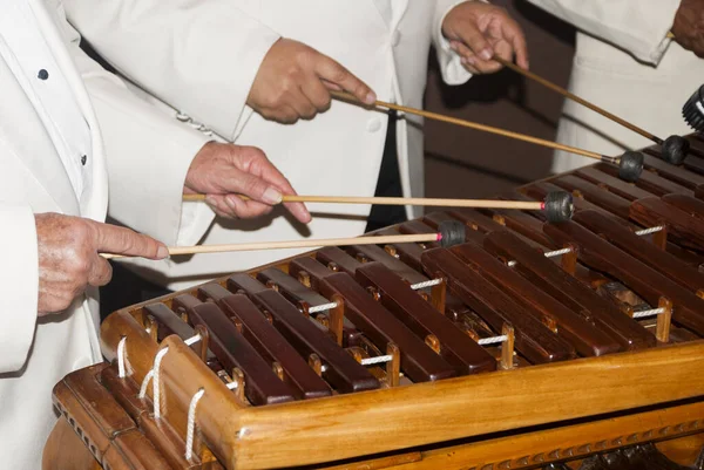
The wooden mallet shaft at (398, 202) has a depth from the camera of 1.750 metres.
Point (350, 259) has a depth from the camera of 1.713 metres.
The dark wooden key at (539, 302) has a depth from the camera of 1.607 metres.
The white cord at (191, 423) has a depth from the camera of 1.443 metres.
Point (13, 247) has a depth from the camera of 1.503 metres.
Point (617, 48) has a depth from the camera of 2.341 metres.
